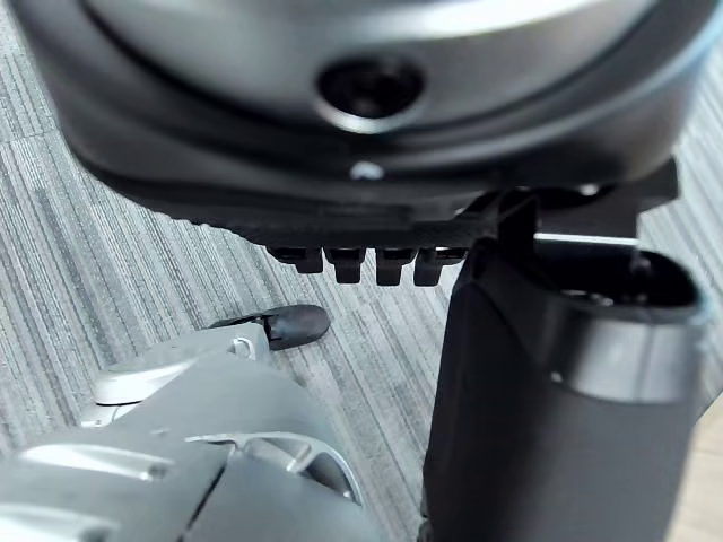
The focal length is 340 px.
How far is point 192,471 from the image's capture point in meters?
0.078

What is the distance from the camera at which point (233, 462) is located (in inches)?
3.47

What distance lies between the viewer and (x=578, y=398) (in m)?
0.039

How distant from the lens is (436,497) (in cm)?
6.8

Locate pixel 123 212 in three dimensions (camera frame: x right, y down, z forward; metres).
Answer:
(-0.397, -0.122, 0.528)

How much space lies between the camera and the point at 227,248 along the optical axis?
0.564m

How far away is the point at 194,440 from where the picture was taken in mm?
89

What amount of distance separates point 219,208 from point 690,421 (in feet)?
0.241

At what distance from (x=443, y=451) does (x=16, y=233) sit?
0.695 metres

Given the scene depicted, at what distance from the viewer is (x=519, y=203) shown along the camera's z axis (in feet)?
0.181

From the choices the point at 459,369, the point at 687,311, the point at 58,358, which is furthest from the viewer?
the point at 58,358

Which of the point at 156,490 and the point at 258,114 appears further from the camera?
the point at 156,490

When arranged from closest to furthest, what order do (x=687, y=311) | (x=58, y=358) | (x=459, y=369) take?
(x=687, y=311) → (x=459, y=369) → (x=58, y=358)

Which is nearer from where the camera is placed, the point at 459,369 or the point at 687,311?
the point at 687,311

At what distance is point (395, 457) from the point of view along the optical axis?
58.9 centimetres

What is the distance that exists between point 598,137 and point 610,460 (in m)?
0.040

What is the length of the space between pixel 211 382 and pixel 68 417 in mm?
547

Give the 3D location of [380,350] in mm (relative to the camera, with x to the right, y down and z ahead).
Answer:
(6, 108, 602)

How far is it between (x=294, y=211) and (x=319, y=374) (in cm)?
53.6

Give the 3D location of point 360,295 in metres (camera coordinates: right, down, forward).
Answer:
(-0.029, 0.009, 0.609)

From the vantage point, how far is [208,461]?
0.084 m

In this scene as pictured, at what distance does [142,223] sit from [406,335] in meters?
0.475
